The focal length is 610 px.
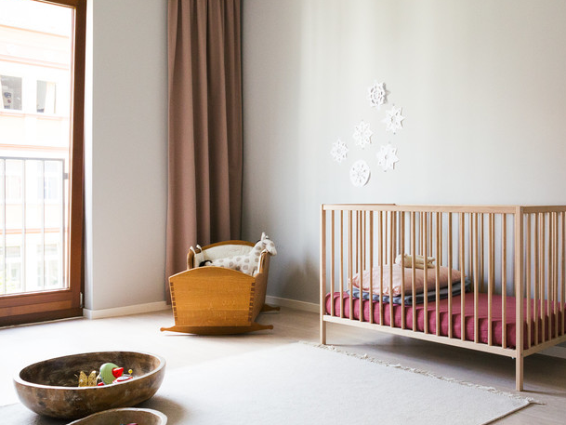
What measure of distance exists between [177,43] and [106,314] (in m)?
2.03

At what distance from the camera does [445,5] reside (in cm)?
350

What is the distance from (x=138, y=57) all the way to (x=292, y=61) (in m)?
1.10

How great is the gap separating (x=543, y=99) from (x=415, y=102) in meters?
0.82

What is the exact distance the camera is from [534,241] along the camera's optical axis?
253cm

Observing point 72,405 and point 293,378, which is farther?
point 293,378

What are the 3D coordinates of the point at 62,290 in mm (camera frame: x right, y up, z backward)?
(-1486, -528, -4326)

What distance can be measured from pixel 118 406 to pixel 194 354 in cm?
103

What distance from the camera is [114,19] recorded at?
4.35 metres

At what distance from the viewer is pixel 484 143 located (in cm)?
332

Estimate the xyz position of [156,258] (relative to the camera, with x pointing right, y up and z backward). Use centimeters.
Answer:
(-92, -33, -461)

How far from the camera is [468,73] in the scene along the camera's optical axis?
3387 millimetres

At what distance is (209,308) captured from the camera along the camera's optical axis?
369 centimetres

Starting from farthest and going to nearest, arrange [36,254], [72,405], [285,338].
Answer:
[36,254] → [285,338] → [72,405]

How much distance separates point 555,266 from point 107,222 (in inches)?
116

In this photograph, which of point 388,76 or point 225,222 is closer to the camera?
point 388,76

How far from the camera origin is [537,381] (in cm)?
261

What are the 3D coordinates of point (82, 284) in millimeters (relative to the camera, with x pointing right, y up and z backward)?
(-1388, -496, -4422)

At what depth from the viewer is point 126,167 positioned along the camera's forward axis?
14.5 ft

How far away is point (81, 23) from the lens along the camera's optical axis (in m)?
4.34

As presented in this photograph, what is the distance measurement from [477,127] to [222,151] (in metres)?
2.11

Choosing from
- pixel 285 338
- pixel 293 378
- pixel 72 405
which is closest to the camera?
pixel 72 405

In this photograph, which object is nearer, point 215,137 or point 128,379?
point 128,379
